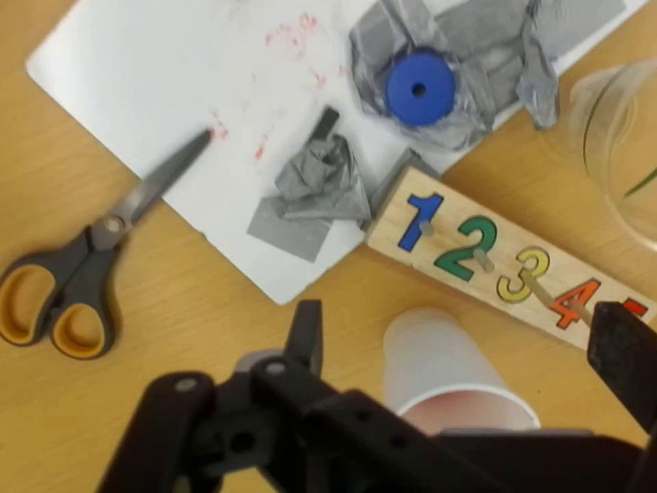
Input: What's the range from the camera to the whiteboard at 197,74? (Unit: cm)
Output: The camera's distance to the whiteboard at 197,74 comes out to 28.6 cm.
Input: In this photo, does point 100,220 lie less than 50 cm from the point the shot was taken from?
Output: yes
Input: The wooden number board at 512,261 closer than 80 cm to the lens?
Output: yes
Input: The white cup at 433,356 is how far from the camera? (Unit: cm)
Output: Seen from the camera, the white cup at 433,356 lies at a depth of 27.9 cm.
Input: Tell me the distance from the viewpoint to point 556,450. (Unit: cm)
Output: The camera's distance to point 556,450 comes out to 8.9 cm.
